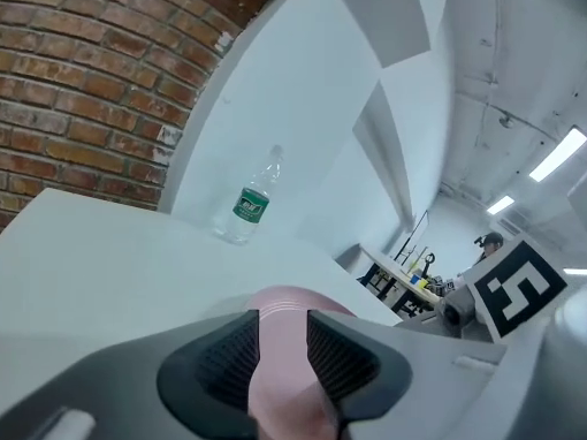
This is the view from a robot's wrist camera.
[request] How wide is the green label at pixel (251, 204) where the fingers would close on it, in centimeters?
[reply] Width-wise, the green label at pixel (251, 204) comes in at 5.6 cm.
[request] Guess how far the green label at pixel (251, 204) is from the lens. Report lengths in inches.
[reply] The camera sees the green label at pixel (251, 204) at a depth of 13.1 in.
